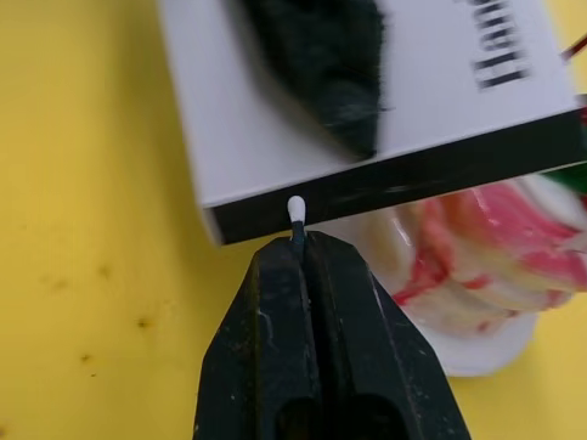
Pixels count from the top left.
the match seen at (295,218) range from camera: 10.5 cm
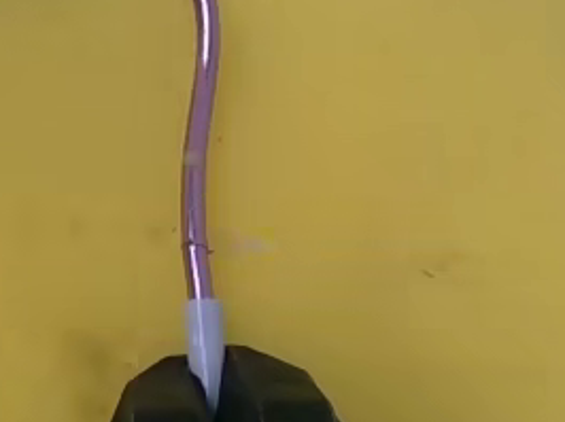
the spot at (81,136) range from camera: 12.1 cm
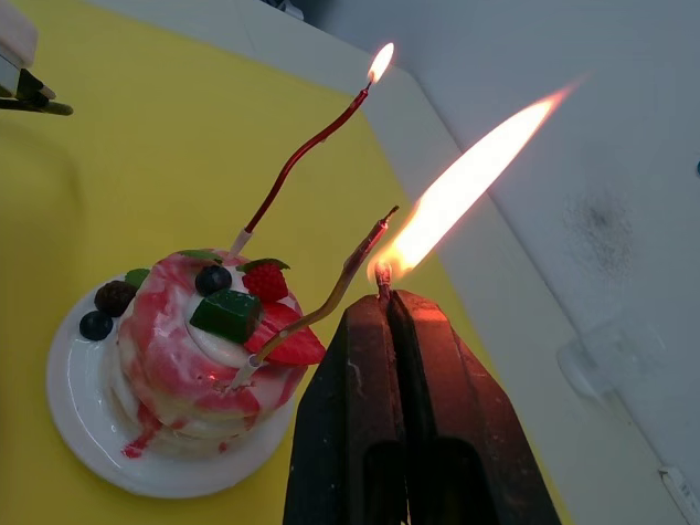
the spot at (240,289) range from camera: 17.8 cm
